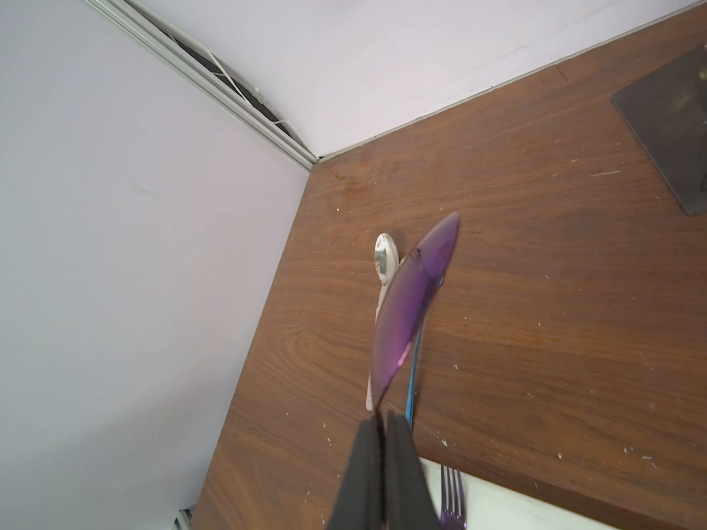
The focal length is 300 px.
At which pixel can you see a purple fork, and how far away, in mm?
(452, 496), 254 mm

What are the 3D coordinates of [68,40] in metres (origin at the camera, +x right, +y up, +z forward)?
(-0.455, 0.335, 0.505)

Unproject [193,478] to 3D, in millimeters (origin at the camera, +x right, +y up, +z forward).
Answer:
(-308, -387, 590)

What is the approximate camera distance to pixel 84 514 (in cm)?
49.9

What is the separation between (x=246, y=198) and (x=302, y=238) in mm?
165

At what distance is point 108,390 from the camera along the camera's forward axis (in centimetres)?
52.0

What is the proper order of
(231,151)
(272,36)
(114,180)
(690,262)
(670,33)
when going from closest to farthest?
(690,262)
(670,33)
(272,36)
(114,180)
(231,151)

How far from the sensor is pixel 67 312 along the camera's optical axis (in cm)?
49.3

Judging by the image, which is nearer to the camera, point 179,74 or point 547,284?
point 547,284

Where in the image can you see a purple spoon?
(413, 302)

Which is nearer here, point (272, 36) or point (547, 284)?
point (547, 284)

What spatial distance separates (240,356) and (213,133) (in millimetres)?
440

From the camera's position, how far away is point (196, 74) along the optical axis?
58.8 centimetres

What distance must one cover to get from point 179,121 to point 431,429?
66.2cm

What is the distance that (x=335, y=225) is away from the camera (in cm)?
54.3

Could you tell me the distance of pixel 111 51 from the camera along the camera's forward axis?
1.762 feet

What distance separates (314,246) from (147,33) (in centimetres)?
45.0

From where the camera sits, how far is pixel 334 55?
18.16 inches

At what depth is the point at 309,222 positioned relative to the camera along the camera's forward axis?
0.621 meters
